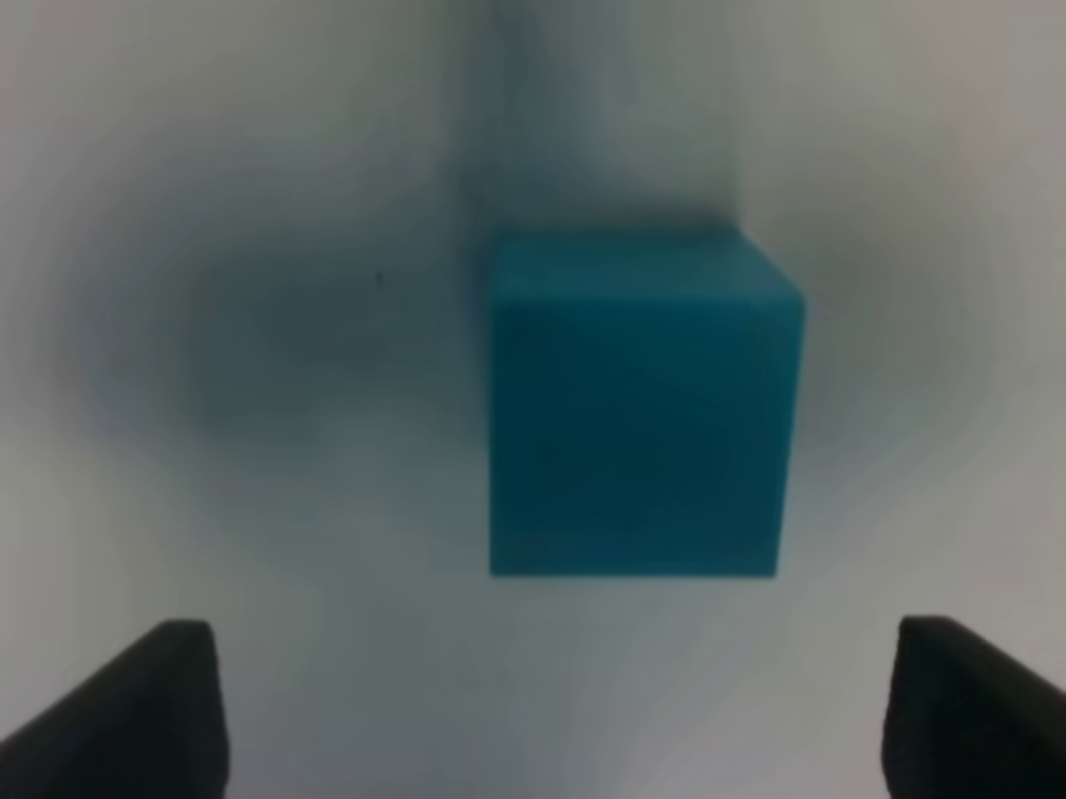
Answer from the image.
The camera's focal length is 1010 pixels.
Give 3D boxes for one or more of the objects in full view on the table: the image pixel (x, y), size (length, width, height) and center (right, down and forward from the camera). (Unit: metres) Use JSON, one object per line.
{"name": "teal cube", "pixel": [643, 385], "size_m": [0.043, 0.042, 0.040], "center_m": [0.015, -0.002, 0.156]}

